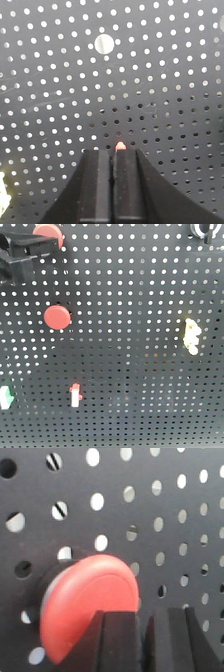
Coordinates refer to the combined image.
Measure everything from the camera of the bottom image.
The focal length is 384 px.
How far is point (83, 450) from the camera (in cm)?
13.6
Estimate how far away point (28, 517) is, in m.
0.128
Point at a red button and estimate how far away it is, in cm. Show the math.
Location: (87, 601)
Edge pixels: (40, 630), (130, 570)
Size in pixels = sqrt((130 - 40)^2 + (630 - 570)^2) = 108 px
Actual size ≈ 3.5 cm
Depth = focal length * actual size / size in pixels = 384 * 3.5 / 108 = 12.4 cm
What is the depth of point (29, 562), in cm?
13.4
